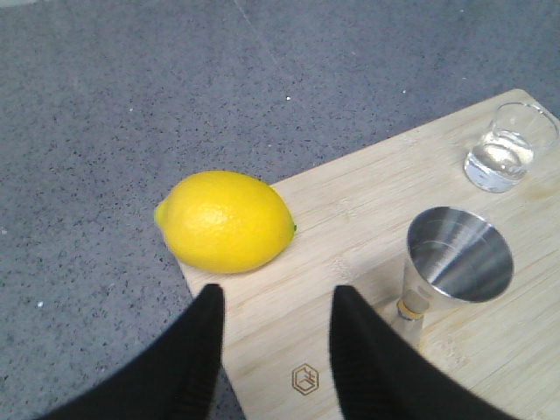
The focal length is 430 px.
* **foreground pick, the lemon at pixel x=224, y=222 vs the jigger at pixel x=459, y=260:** jigger
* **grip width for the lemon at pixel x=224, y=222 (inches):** 3.0
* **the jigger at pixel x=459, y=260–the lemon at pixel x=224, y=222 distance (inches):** 5.1
